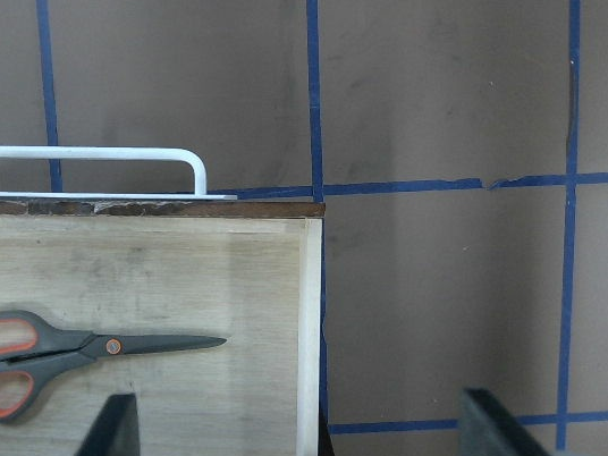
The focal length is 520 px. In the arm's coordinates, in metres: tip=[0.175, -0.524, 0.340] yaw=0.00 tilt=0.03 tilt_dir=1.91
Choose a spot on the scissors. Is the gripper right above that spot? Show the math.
Scissors: at (30, 351)
Spot straight below the gripper: (275, 267)
Error right in the picture ≈ -0.178 m
Error up in the picture ≈ -0.055 m
Picture right, in the arm's axes = (cos(yaw), sin(yaw)) = (cos(0.00), sin(0.00)) = (1.000, 0.000)
Picture up, in the arm's axes = (-sin(yaw), cos(yaw)) = (0.000, 1.000)
Move = error right × picture right + error up × picture up = -0.178 × (1.000, 0.000) + (-0.055) × (0.000, 1.000) = (-0.178, -0.055) m
Goal = tip + move = (0.175, -0.524) + (-0.178, -0.055) = (-0.003, -0.579) m
Length of the move = √((-0.178)² + (-0.055)²) = 0.186 m
Lined up (within 0.02 m)? 0.186 ≥ 0.02, so no
